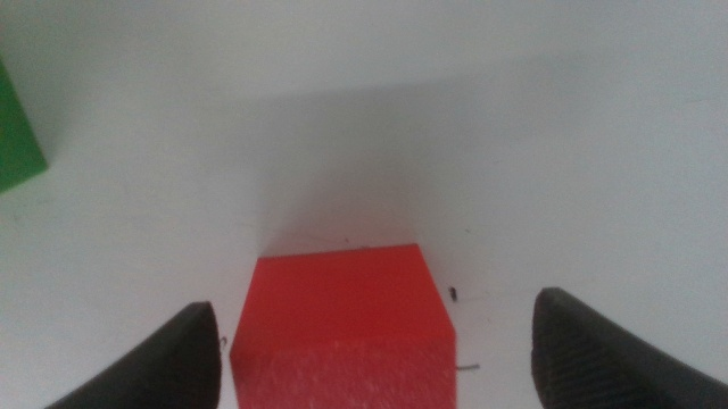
Which way and how far, horizontally and vertically, to line the fingers up with the green cube near <24, 164>?
A: right by 92 millimetres, up by 32 millimetres
B: right by 92 millimetres, down by 32 millimetres
C: left by 92 millimetres, up by 32 millimetres
D: left by 92 millimetres, down by 32 millimetres
C
What distance along the pointing axis separates the jaws from the green cube near <24, 164>?
A: 29 millimetres
B: 58 millimetres
A
Find: distance between gripper tips and the red cube near <345, 341>. No need to be exact.
13 millimetres
